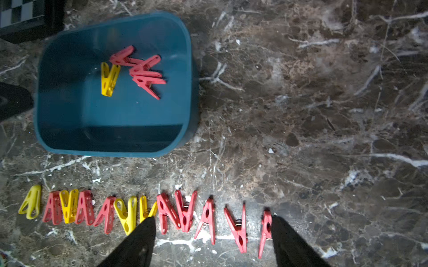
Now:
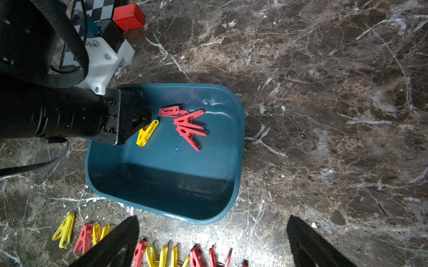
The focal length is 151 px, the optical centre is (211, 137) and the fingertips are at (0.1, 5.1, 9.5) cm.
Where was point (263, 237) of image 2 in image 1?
[226, 170]
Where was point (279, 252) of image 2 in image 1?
[241, 181]
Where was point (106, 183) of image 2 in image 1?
[61, 141]
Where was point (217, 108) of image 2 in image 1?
[172, 51]
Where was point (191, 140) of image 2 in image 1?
[150, 90]
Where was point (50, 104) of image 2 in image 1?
out of view
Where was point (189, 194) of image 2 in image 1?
[152, 143]
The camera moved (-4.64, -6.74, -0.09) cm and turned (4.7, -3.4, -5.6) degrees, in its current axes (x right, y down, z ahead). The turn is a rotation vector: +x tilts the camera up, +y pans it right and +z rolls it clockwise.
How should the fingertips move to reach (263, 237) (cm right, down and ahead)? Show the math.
In image 1: (226, 170)
Lens distortion: small, but non-square pixels can throw off triangulation
Estimated depth ≈ 21.6 cm
Right of the camera ≈ 7.5 cm
Down from the camera ≈ 13.4 cm
Offset = (right, down, depth) - fingertips = (7.5, 13.4, 21.6) - (0.1, 5.1, 9.5) = (7.4, 8.3, 12.1) cm
If I closed now, would that point be between the fingertips? no
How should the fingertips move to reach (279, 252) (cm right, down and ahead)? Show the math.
In image 1: (241, 181)
Lens distortion: small, but non-square pixels can throw off triangulation
Estimated depth ≈ 20.8 cm
Right of the camera ≈ 9.4 cm
Down from the camera ≈ 14.9 cm
Offset = (right, down, depth) - fingertips = (9.4, 14.9, 20.8) - (0.1, 5.1, 9.5) = (9.3, 9.8, 11.3) cm
If I closed now, would that point be between the fingertips? no
